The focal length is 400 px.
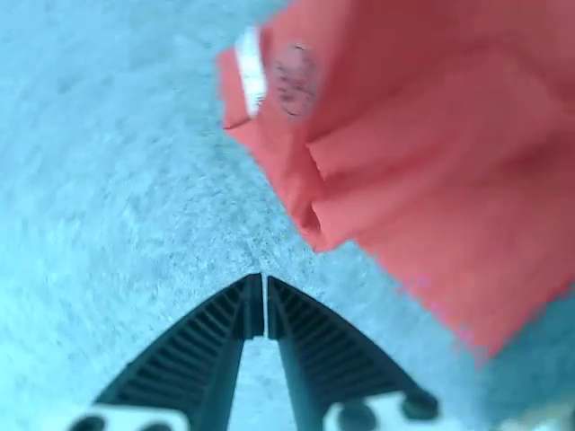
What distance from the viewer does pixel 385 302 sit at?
0.231 m

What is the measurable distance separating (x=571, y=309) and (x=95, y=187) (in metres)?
0.292

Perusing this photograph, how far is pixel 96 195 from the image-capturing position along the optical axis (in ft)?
0.921

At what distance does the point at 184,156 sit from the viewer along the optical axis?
0.257 metres

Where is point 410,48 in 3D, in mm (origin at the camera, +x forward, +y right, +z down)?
(199, 61, -82)

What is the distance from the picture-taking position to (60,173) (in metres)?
0.288

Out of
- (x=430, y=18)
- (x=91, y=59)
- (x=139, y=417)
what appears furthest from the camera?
(x=91, y=59)

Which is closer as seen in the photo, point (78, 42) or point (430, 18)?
point (430, 18)

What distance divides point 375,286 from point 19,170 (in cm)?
26.7

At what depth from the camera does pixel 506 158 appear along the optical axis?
0.201 metres

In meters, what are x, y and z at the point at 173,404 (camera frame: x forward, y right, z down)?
(0.081, -0.022, 0.037)

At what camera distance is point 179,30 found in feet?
0.810

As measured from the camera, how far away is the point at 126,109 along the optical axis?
0.870ft

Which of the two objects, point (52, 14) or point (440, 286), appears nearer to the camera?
point (440, 286)

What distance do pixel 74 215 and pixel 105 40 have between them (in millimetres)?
121

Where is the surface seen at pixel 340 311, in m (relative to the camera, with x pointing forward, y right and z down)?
(0.239, 0.032, 0.056)

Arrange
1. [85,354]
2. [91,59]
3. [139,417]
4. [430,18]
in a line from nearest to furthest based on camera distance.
[139,417], [430,18], [91,59], [85,354]

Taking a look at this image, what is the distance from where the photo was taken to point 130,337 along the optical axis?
28.7 centimetres

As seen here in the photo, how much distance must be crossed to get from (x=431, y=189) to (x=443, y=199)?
1.0 cm

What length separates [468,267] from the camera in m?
0.214

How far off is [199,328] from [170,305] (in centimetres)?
18.2

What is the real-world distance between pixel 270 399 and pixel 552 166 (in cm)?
20.7

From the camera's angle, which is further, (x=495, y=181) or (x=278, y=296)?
(x=495, y=181)
